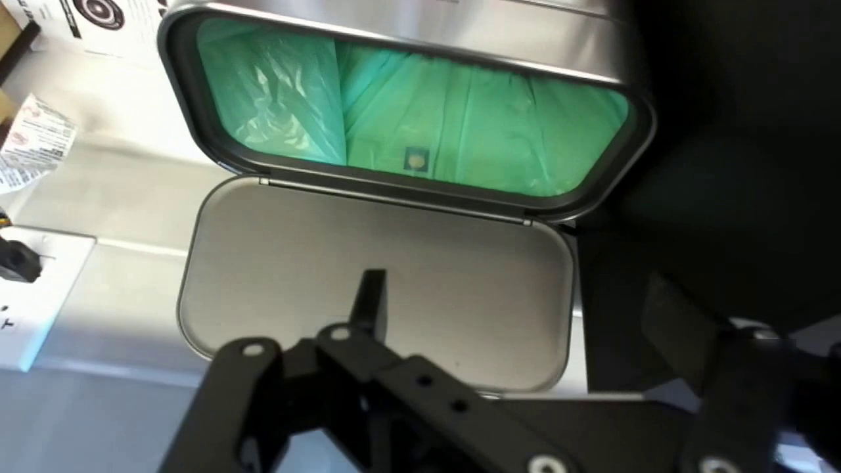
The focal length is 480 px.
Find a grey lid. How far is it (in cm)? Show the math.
Position in the image: (460, 275)
Edges: (185, 262), (571, 307)
Size in the image = sqrt((571 - 185)^2 + (307 - 262)^2) = 389 px
Real size ≈ 23.1 cm
Distance = focal length * real size / size in the image = 480 * 23.1 / 389 = 28.5 cm
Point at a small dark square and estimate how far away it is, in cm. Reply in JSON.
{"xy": [416, 158], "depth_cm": 31.2}
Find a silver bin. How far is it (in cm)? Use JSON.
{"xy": [472, 25], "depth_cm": 21.6}
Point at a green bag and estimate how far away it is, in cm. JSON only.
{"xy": [485, 125], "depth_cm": 33.1}
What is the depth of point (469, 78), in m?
0.348
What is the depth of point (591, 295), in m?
0.298
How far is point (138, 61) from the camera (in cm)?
48.4
